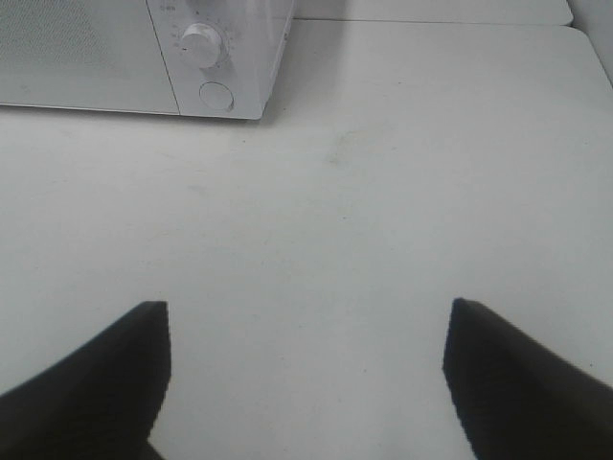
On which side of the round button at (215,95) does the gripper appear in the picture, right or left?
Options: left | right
right
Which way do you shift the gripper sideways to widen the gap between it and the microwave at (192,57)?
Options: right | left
right
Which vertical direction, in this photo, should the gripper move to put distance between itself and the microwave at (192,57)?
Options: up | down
down
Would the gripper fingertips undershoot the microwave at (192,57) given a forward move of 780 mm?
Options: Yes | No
No
